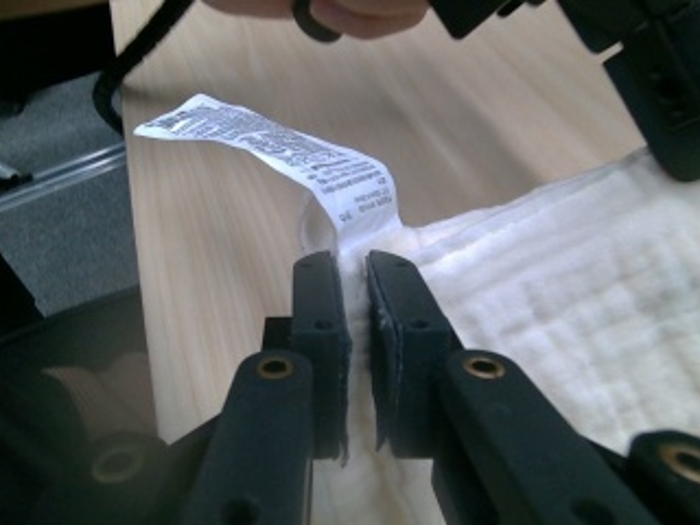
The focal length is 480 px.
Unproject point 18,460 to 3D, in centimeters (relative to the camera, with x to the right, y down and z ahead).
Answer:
(-15.3, 9.1, 20.5)

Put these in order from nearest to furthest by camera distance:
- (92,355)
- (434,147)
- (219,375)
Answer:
(219,375) < (434,147) < (92,355)

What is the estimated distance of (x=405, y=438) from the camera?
0.247 feet

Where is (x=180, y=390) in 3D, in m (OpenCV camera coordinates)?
(-0.059, 0.045, 0.161)

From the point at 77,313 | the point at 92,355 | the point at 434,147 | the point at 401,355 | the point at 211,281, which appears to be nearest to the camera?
the point at 401,355

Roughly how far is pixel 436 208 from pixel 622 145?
8.1 centimetres

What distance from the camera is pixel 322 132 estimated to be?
0.740 ft

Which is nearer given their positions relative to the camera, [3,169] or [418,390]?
[418,390]

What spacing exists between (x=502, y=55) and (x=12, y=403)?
12.26 inches

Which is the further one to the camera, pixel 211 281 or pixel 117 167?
pixel 117 167

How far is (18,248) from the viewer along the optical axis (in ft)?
3.600

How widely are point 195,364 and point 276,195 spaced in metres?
0.080

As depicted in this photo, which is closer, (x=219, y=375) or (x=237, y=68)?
(x=219, y=375)

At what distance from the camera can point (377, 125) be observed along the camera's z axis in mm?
224

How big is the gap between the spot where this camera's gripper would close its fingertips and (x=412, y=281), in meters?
0.026

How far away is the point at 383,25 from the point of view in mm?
172

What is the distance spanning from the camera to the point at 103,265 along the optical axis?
103.5 cm

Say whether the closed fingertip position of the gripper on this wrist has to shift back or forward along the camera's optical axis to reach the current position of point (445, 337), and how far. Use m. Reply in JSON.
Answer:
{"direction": "back", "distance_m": 0.038}

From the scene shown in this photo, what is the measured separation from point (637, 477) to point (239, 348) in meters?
0.133

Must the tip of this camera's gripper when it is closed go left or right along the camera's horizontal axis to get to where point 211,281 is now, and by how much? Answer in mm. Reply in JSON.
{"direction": "left", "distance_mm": 54}

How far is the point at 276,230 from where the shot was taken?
0.195m

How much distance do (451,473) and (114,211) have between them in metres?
1.225

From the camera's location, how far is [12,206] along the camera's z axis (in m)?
1.178

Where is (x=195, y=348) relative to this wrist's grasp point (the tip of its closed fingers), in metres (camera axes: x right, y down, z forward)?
(-0.055, 0.025, 0.057)

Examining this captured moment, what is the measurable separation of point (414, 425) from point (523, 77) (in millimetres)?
206

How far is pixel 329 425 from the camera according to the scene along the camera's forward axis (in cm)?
7.6

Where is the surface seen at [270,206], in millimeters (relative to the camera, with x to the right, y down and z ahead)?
(-35, -24, 203)
